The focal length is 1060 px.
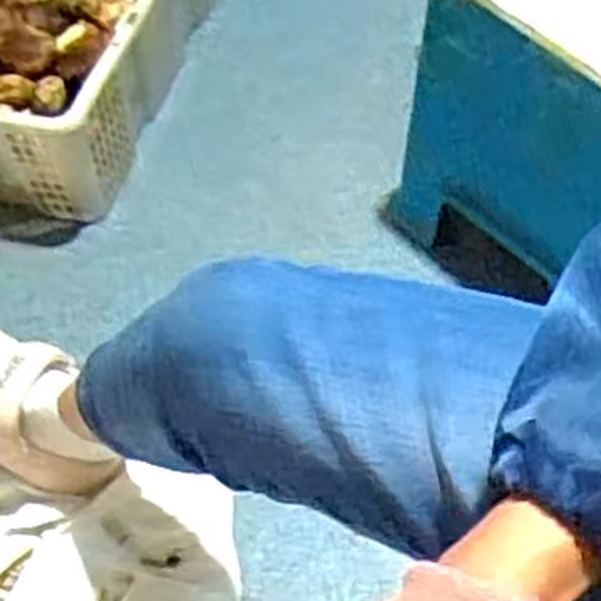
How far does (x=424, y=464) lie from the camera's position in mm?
450

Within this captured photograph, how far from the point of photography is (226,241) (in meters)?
1.079

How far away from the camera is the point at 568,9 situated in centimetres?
103.4

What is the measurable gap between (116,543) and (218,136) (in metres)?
0.480

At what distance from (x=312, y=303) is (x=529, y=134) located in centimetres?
49.8

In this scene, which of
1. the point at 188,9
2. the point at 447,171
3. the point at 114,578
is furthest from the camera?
the point at 188,9

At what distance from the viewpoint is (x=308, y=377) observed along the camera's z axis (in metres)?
0.461

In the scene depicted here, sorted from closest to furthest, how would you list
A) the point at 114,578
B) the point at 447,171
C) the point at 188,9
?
the point at 114,578 → the point at 447,171 → the point at 188,9

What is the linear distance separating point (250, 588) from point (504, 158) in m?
0.433

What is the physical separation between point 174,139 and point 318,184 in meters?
0.162

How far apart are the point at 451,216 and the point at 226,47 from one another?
1.214 ft

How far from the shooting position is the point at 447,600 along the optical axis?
1.050 ft

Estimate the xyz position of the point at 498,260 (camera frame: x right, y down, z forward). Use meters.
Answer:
(0.191, -0.038, 1.011)

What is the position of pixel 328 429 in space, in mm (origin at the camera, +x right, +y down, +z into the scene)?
(13, 57, 461)

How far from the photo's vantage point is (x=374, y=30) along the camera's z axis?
124.3 centimetres

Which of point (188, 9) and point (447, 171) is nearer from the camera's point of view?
point (447, 171)

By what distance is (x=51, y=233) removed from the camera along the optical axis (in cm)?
108.6

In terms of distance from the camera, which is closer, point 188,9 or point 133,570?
point 133,570

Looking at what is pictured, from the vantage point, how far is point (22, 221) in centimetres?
110.0

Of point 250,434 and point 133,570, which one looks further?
point 133,570

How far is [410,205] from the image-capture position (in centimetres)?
103.0

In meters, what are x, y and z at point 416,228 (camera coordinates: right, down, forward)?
(0.115, -0.070, 1.042)

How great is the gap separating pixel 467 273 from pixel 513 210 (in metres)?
0.102
